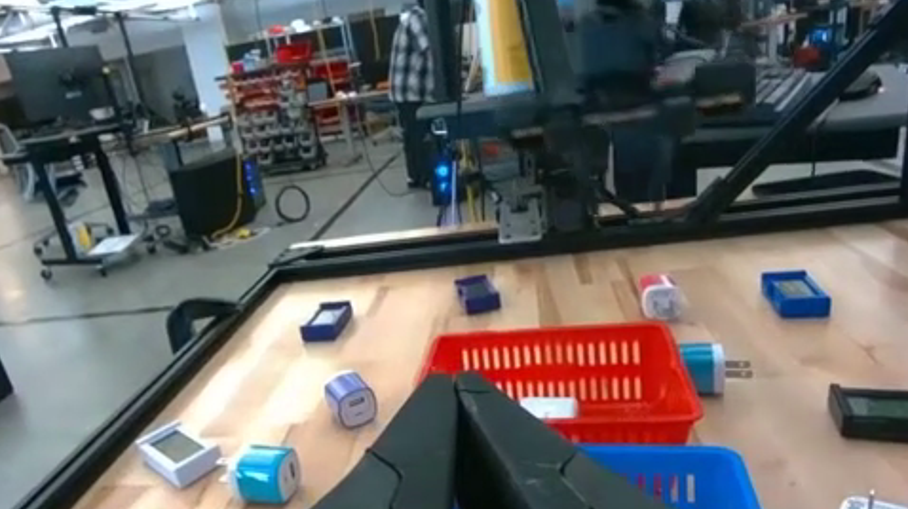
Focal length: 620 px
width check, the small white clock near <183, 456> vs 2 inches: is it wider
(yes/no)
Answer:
No
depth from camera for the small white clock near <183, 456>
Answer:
~16.6 inches
